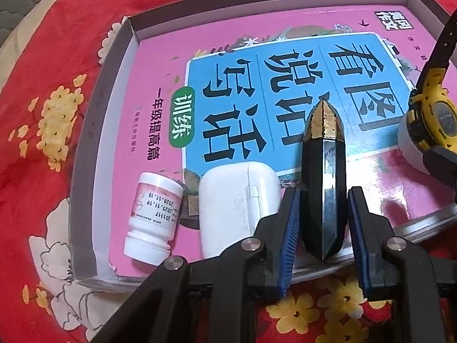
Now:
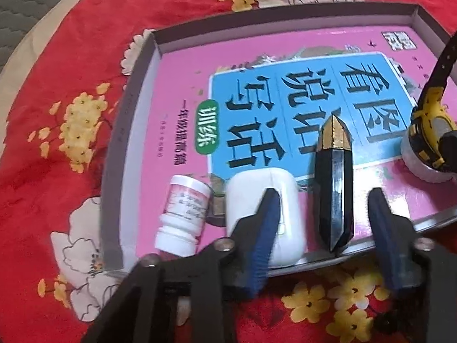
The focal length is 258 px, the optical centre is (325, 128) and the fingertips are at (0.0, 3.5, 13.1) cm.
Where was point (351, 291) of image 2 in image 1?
[343, 299]
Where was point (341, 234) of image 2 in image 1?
[331, 240]
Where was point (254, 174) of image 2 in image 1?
[229, 170]
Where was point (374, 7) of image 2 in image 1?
out of view
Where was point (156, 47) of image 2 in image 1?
[133, 34]
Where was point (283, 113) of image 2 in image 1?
[265, 100]
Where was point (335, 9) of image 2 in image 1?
out of view
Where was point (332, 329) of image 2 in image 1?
[322, 341]
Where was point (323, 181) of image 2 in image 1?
[311, 176]
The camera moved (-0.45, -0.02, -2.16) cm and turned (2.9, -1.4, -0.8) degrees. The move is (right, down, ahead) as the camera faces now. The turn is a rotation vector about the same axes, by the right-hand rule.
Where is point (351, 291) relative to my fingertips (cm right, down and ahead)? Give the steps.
Same point in image 1: (343, 299)
Lens distortion: large, but it mostly cancels out here
With the camera's turn undone = (343, 299) rotated by (-2.9, 1.4, 0.8) degrees = (348, 319)
Disparity in y = 319 - 291 = 28 px
Pixels from centre = 319 - 128 = 191 px
Depth = (focal length × move down - pixels from centre × move ahead) / disparity = (258 × (-0.02) - 191 × (-2.16)) / 28 = (-5.16 - (-412.56)) / 28 = 407.4 / 28 = 14.5 cm
Right of the camera ≈ 1.7 cm
Down from the camera ≈ 10.7 cm
Offset = (right, down, depth) - fingertips = (1.7, 10.7, 14.5) - (0.0, 3.5, 13.1) = (1.7, 7.2, 1.4) cm
If I closed now, would that point be between the fingertips? no
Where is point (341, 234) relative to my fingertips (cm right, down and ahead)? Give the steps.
Same point in image 1: (331, 240)
Lens distortion: small
With the camera's turn undone = (331, 240) rotated by (-2.9, 1.4, 0.8) degrees = (336, 256)
Disparity in y = 256 - 234 = 22 px
Pixels from centre = 256 - 128 = 128 px
Depth = (focal length × move down - pixels from centre × move ahead) / disparity = (258 × (-0.02) - 128 × (-2.16)) / 22 = (-5.16 - (-276.48)) / 22 = 271.32 / 22 = 12.3 cm
Right of the camera ≈ 0.8 cm
Down from the camera ≈ 5.4 cm
Offset = (right, down, depth) - fingertips = (0.8, 5.4, 12.3) - (0.0, 3.5, 13.1) = (0.8, 1.9, -0.8) cm
If I closed now, would that point be between the fingertips? maybe
